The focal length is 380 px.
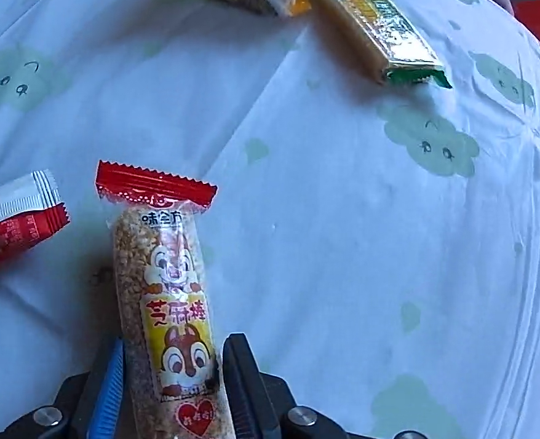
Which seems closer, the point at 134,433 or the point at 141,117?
the point at 134,433

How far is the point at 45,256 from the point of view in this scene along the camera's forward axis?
0.432ft

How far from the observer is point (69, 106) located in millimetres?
163

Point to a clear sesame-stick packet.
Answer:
(173,324)

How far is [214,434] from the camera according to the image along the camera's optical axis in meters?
0.102

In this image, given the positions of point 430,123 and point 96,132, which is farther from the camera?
point 430,123

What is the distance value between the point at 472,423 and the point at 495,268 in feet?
0.253

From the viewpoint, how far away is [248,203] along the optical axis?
160mm

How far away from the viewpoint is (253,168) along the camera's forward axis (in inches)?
6.58

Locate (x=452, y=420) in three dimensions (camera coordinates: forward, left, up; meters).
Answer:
(0.139, -0.089, -0.085)

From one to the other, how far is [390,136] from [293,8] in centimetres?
9.2

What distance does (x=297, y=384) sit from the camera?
13.4cm

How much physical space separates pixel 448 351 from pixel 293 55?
0.563 feet

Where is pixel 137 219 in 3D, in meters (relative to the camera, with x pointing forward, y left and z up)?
(0.120, 0.044, 0.000)

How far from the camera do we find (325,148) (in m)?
0.179

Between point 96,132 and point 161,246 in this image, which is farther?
point 96,132

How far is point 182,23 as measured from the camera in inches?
7.85

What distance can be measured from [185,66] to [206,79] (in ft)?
0.049
